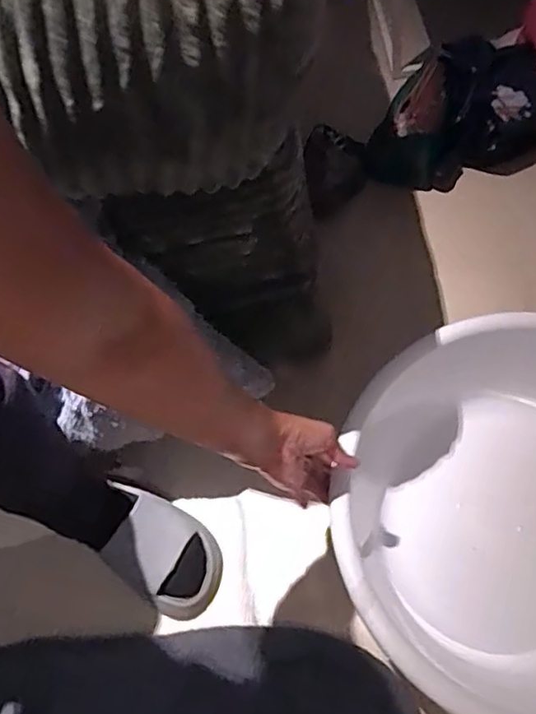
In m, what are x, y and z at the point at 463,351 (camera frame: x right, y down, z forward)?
(0.276, -0.009, 0.811)

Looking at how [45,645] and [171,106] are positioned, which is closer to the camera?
[171,106]

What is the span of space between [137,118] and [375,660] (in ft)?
2.014

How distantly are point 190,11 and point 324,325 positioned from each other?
547mm

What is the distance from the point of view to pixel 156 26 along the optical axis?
350 millimetres

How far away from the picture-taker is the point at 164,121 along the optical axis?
390mm

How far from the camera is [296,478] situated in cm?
60.6

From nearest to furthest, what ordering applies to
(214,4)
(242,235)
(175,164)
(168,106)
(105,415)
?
1. (214,4)
2. (168,106)
3. (175,164)
4. (242,235)
5. (105,415)

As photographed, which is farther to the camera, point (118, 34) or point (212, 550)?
point (212, 550)

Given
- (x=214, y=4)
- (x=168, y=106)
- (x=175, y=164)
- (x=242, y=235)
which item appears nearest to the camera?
(x=214, y=4)

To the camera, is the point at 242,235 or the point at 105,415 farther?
the point at 105,415

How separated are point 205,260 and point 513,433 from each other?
0.466 m

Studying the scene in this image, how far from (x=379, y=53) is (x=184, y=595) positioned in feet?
3.685

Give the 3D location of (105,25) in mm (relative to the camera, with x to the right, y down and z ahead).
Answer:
(-91, -192, 349)

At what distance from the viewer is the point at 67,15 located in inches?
13.67

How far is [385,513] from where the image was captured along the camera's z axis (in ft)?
2.537

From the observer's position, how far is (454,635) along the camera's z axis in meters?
0.691

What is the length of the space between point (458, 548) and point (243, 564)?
275 millimetres

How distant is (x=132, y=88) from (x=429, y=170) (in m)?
0.770

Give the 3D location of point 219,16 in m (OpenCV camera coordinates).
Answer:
(-0.027, -0.203, 0.352)

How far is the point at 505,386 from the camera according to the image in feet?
2.607

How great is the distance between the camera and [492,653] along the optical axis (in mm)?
672

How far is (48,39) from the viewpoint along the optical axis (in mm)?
358
